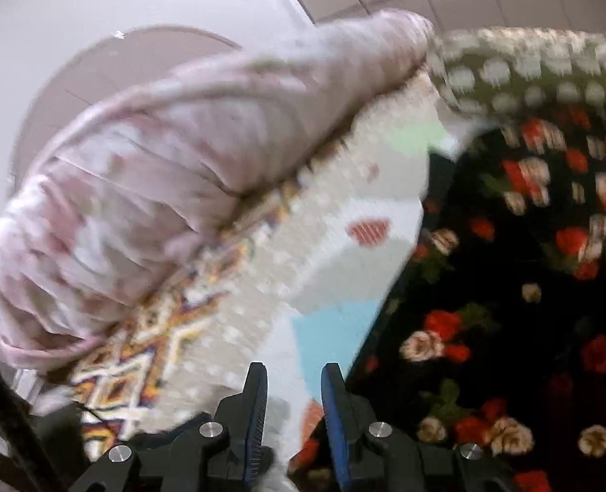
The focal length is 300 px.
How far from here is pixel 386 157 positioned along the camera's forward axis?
0.370m

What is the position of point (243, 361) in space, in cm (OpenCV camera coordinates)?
(-4.8, 9.2, 22.6)

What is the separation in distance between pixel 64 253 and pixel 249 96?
1.212 ft

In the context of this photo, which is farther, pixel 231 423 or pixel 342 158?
pixel 342 158

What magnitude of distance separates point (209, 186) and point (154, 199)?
8.1cm

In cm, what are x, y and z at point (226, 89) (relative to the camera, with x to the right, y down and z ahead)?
(-10.9, -23.5, 39.5)

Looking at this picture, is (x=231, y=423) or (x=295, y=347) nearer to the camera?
(x=231, y=423)

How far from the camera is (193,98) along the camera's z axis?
384 mm

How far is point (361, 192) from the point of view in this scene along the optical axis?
330 millimetres

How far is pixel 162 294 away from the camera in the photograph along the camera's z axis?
42.5cm

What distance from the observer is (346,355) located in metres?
0.183

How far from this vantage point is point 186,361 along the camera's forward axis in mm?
262

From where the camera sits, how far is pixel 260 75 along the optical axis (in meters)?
0.417

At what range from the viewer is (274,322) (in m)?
0.242

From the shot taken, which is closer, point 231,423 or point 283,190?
point 231,423

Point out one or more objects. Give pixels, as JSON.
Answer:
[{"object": "black rose-print garment", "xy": [567, 328]}]

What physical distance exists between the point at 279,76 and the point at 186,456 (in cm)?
49.8

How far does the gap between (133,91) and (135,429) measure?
1.475 feet
